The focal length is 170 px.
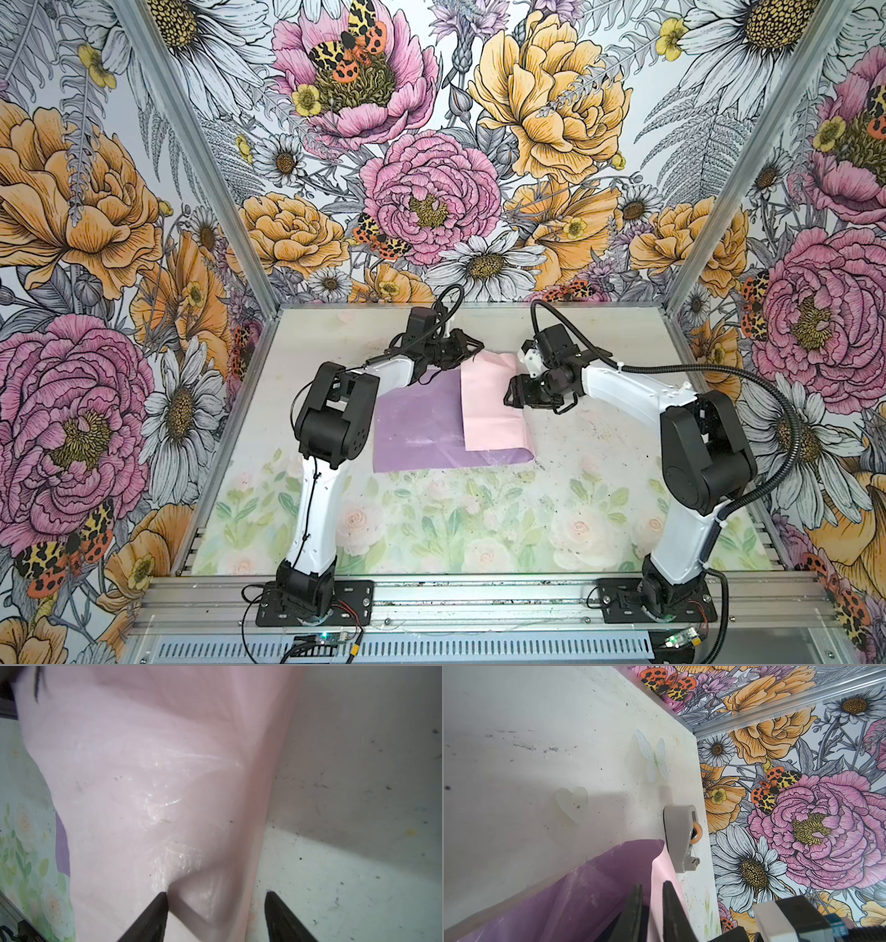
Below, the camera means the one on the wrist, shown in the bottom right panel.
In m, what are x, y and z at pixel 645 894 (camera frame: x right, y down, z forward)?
(-0.010, 0.041, 0.081)

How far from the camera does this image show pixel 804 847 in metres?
0.57

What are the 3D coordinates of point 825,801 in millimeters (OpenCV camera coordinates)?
(482, -9, 539)

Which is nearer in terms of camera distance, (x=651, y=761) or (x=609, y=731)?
(x=609, y=731)

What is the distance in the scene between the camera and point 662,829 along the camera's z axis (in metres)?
0.31

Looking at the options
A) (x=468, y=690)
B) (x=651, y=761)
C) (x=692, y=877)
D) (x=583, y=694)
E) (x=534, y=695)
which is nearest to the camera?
(x=468, y=690)

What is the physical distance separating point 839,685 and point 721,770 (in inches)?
14.18

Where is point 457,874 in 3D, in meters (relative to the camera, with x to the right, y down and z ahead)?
(-0.116, 0.037, 0.086)

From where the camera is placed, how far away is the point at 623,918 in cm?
6.4

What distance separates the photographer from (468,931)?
0.09 m

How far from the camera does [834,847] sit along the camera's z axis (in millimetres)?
543

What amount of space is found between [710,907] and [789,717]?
0.62 metres

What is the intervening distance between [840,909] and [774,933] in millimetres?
640

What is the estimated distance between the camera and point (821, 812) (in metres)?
0.55

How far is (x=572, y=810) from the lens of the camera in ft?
0.50

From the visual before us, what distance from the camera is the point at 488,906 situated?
0.10m

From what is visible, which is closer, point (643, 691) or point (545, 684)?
point (545, 684)

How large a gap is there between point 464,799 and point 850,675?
770mm

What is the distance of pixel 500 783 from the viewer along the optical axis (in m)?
0.11

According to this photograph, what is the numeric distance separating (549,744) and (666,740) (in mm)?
262

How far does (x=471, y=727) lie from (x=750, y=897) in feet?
2.65

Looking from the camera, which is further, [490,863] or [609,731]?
[609,731]

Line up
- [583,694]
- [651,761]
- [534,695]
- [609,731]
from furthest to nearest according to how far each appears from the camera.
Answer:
[651,761] → [609,731] → [583,694] → [534,695]
